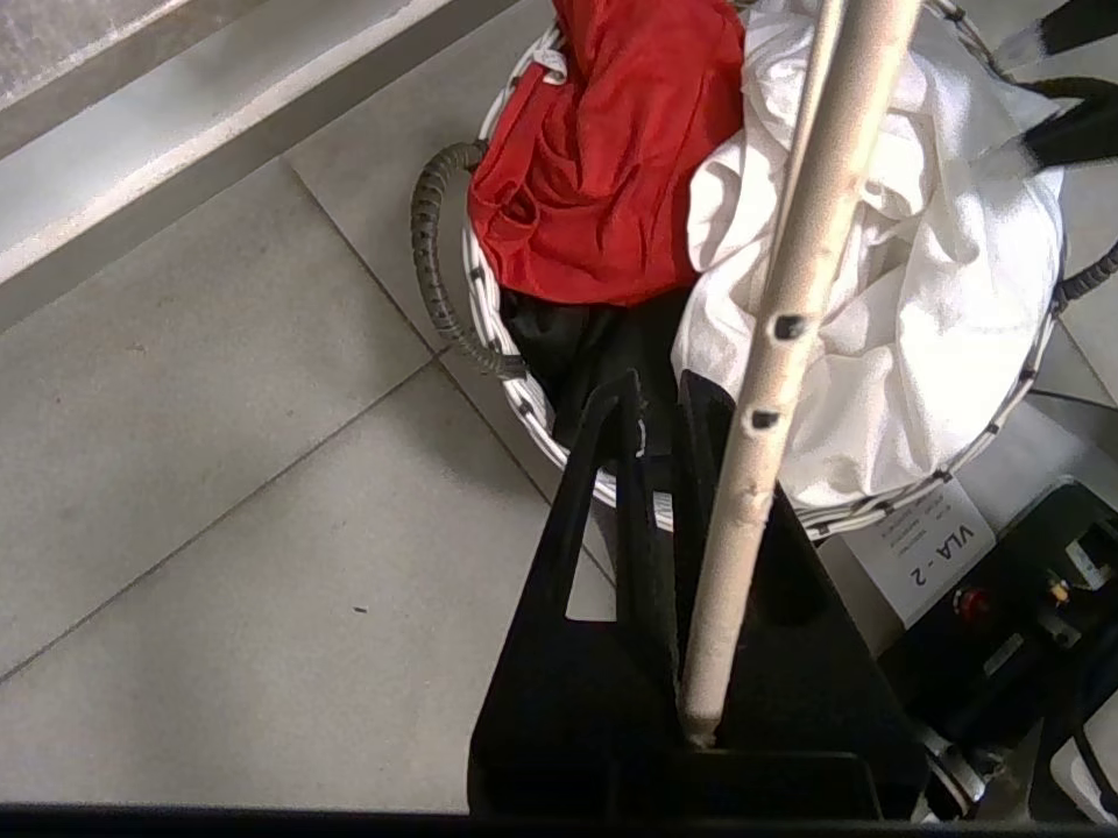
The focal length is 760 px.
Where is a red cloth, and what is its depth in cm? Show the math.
Location: (607, 135)
Edge pixels: (503, 110), (694, 167)
Size in the image = sqrt((694 - 503)**2 + (167 - 110)**2) = 199 px
True size ~ 10.8 cm
Distance = focal length * true size / size in the image = 760 * 10.8 / 199 = 41.2 cm
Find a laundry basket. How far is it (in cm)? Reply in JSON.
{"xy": [462, 155], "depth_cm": 37.9}
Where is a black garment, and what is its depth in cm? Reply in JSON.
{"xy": [581, 341], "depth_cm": 45.0}
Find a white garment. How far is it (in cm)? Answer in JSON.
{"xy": [939, 300], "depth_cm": 37.2}
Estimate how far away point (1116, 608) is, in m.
0.547
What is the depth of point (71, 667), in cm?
66.9
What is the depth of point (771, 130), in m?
0.368
